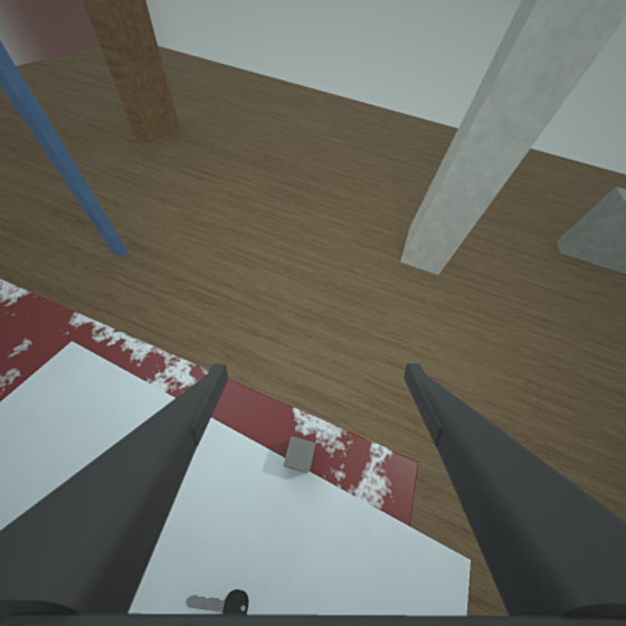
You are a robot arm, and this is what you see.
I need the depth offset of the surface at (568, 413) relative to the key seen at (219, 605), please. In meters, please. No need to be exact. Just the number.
1.1
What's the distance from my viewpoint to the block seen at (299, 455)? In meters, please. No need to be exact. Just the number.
0.3
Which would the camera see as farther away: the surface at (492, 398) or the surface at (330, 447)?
surface at (492, 398)
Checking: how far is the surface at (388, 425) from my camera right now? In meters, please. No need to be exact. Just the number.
1.2
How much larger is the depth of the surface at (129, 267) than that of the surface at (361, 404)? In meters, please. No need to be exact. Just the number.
0.3
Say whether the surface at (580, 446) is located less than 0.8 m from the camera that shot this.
no
